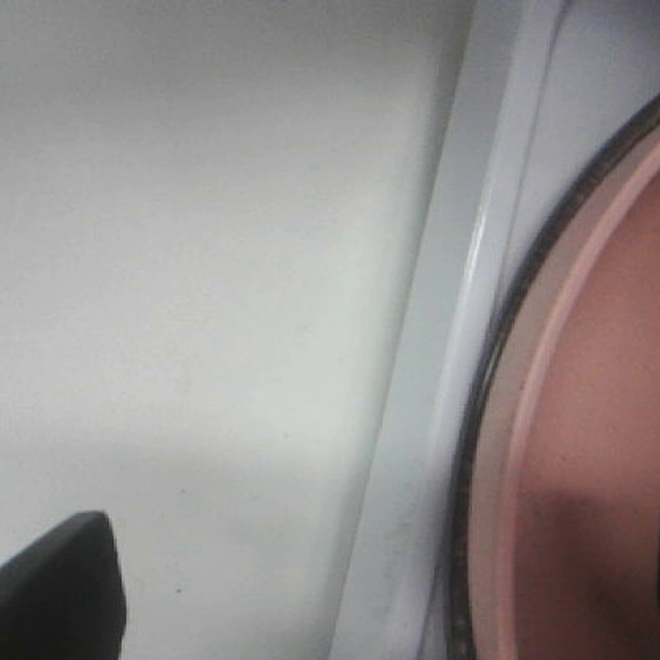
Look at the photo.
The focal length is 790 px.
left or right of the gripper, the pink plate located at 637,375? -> Right.
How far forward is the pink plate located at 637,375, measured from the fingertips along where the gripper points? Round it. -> 0.05 meters.
